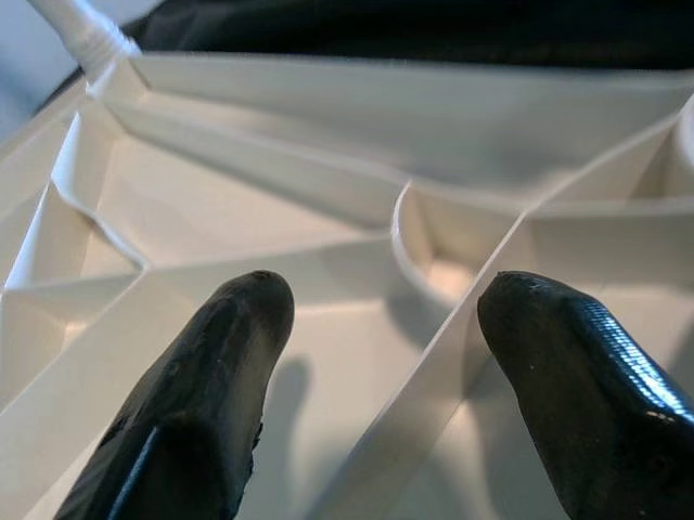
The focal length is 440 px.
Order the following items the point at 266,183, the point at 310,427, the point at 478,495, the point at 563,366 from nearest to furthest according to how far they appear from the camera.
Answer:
the point at 563,366 < the point at 478,495 < the point at 310,427 < the point at 266,183

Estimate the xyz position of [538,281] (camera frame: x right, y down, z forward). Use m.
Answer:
(0.037, 0.004, 0.086)

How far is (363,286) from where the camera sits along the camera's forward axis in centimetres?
14.2

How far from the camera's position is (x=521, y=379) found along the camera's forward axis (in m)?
0.086

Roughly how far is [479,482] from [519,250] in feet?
0.191

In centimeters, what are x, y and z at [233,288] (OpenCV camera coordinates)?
(-2.2, 0.5, 8.4)

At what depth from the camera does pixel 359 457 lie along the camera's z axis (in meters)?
0.104

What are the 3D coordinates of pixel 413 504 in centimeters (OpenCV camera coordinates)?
(1.5, 6.0, 10.7)

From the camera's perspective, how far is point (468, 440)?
108 mm

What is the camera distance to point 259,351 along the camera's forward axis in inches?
3.30

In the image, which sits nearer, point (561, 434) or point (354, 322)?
point (561, 434)

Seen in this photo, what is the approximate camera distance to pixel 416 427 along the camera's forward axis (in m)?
0.110

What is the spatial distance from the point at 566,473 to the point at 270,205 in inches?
6.28

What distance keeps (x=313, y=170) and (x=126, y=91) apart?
25.8cm

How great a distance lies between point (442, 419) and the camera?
0.368ft

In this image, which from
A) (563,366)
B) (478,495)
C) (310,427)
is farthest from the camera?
(310,427)

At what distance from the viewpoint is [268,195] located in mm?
204

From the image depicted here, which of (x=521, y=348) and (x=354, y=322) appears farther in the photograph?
(x=354, y=322)

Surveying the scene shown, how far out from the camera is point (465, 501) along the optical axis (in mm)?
100

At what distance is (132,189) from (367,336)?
0.204 meters
